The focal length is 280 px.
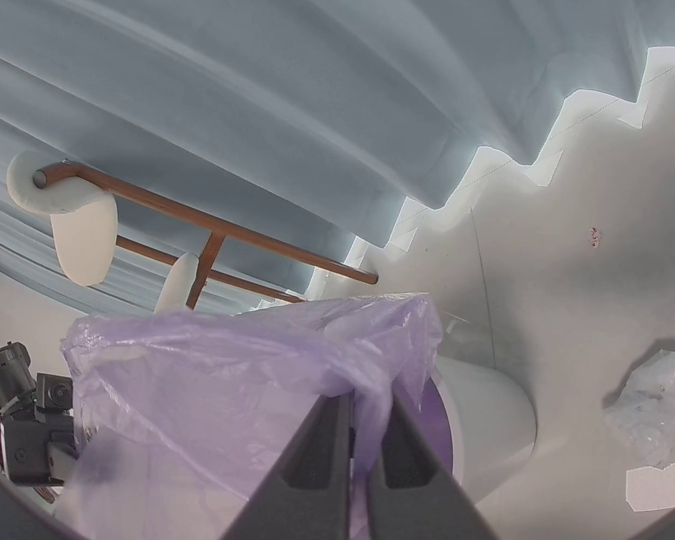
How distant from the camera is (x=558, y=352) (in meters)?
0.314

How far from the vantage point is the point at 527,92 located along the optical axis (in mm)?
324

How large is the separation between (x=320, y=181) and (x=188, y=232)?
42.8cm

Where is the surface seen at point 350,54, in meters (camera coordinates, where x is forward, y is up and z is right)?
(0.339, 0.314, 0.014)

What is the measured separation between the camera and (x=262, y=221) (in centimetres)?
70.3

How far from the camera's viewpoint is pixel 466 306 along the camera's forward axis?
46.6 cm

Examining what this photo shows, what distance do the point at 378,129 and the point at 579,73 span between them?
0.363m

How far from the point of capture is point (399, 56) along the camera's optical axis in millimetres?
332

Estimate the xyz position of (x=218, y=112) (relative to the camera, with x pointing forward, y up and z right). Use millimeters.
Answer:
(426, 268, -214)

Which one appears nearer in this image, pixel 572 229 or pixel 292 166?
pixel 572 229

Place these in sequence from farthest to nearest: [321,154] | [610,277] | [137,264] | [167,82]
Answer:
[137,264]
[321,154]
[167,82]
[610,277]

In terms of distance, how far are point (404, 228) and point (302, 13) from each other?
19.79 inches

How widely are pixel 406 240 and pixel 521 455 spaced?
0.486m

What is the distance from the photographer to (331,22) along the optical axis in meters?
0.307

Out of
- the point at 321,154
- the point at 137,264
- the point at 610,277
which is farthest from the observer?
the point at 137,264

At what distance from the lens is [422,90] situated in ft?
1.266

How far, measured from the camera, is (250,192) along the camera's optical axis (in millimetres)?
649

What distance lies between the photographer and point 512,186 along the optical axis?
449mm

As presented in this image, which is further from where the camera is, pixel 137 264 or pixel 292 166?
pixel 137 264

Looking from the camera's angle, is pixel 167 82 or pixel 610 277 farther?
pixel 167 82

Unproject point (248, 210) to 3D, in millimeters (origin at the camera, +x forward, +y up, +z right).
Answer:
(676, 143, -224)

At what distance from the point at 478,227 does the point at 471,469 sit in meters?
0.413

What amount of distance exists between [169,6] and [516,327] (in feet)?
2.201
